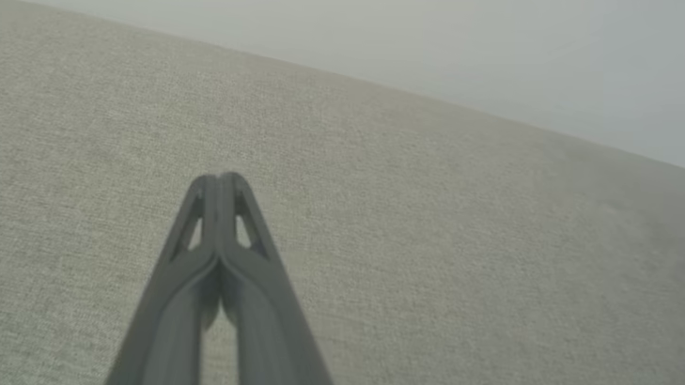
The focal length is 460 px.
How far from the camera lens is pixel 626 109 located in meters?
0.799

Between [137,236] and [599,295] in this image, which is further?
[599,295]

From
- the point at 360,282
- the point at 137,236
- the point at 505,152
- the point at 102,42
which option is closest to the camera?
the point at 137,236

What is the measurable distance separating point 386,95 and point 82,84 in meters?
0.292

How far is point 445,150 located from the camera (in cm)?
41.1

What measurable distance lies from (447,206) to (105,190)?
0.229m

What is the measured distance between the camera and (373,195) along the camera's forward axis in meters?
0.321

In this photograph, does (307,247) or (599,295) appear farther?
(599,295)

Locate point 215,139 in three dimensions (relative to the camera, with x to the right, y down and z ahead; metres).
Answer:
(-0.087, -0.037, 0.308)

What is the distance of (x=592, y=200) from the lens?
0.430 meters

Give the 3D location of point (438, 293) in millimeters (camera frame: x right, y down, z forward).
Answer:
(52, 56, 278)

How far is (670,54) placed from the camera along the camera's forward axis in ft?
2.445

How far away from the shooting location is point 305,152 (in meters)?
0.335

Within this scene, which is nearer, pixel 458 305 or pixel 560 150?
pixel 458 305

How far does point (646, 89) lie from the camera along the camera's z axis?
0.778 m

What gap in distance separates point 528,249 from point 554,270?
1.9cm

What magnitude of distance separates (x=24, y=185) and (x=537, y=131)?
490 mm

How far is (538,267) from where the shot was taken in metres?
0.329

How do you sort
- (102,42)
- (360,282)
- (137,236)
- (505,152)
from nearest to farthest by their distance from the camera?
1. (137,236)
2. (360,282)
3. (102,42)
4. (505,152)

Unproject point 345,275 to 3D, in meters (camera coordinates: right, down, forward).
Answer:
(0.001, 0.045, 0.260)

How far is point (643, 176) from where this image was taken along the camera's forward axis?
20.76 inches

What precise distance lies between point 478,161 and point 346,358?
24.3 centimetres

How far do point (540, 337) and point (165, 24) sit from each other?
1.981 feet
